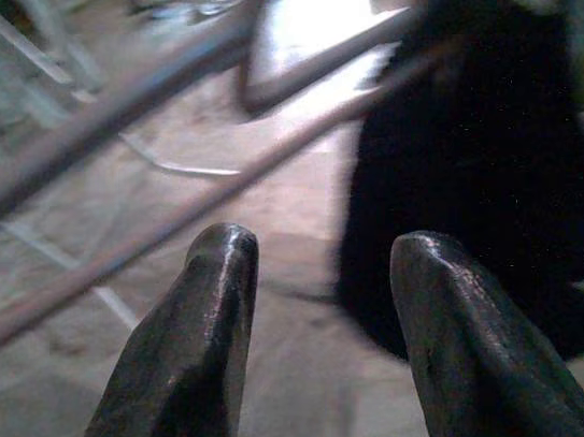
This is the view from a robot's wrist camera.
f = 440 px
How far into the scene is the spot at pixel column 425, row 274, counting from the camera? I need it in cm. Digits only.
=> 8.0
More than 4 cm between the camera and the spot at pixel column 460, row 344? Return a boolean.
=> true
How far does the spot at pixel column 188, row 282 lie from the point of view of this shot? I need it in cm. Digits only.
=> 7.2
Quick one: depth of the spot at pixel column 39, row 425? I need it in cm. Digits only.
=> 86.7
